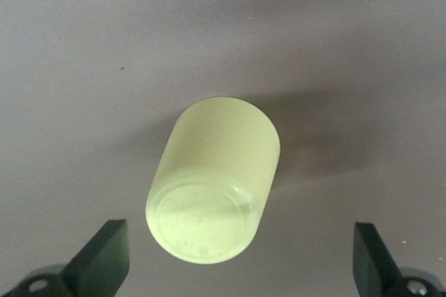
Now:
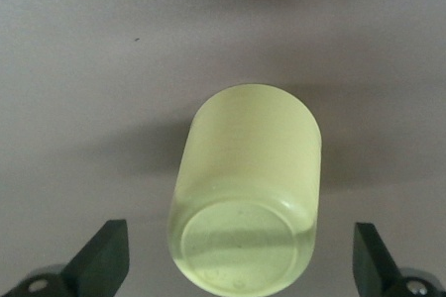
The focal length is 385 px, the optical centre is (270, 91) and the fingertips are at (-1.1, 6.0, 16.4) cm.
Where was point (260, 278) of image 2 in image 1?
[219, 246]
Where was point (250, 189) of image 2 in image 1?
[203, 176]
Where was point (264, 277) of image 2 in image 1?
[222, 244]
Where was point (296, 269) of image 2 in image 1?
[246, 237]
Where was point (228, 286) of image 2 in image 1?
[195, 254]
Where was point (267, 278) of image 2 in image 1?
[224, 245]
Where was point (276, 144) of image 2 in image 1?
[229, 143]
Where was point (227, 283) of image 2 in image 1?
[194, 251]
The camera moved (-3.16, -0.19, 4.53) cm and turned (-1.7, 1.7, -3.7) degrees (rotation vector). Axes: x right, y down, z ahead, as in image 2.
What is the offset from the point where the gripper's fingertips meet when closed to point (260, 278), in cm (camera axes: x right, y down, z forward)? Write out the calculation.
Match in image 1: (219, 246)
Lens distortion: small
Without the rotation = (219, 246) rotated by (1.7, -1.7, 3.7) degrees = (198, 230)
Parallax in x = 198 - 260 = -62 px
Pixels from centre = 198 - 270 = -72 px
Depth = (focal length * move right - pixels from centre * move ahead) / parallax = (385 * (-3.16) - (-72) * 4.53) / (-62) = (-1216.6 - (-326.16)) / (-62) = -890.44 / (-62) = 14.4 cm
Right of the camera = (x - centre x) * depth / focal length = (260 - 270) * 14.4 / 385 = -0.4 cm
Down from the camera = (y - centre y) * depth / focal length = (278 - 91) * 14.4 / 385 = 7.0 cm
Offset = (right, down, depth) - fingertips = (-0.4, 7.0, 14.4) - (-1.1, 6.0, 16.4) = (0.7, 1.0, -2.0) cm
Between the fingers? yes
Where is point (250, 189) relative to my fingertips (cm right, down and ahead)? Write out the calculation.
Match in image 1: (203, 176)
Lens distortion: small
Without the rotation = (203, 176) rotated by (1.7, -1.7, 3.7) degrees = (187, 160)
Parallax in x = 187 - 250 = -63 px
Pixels from centre = 187 - 270 = -83 px
Depth = (focal length * move right - pixels from centre * move ahead) / parallax = (385 * (-3.16) - (-83) * 4.53) / (-63) = (-1216.6 - (-375.99)) / (-63) = -840.61 / (-63) = 13.3 cm
Right of the camera = (x - centre x) * depth / focal length = (250 - 270) * 13.3 / 385 = -0.7 cm
Down from the camera = (y - centre y) * depth / focal length = (189 - 91) * 13.3 / 385 = 3.4 cm
Offset = (right, down, depth) - fingertips = (-0.7, 3.4, 13.3) - (-1.1, 6.0, 16.4) = (0.4, -2.6, -3.1) cm
Between the fingers? no
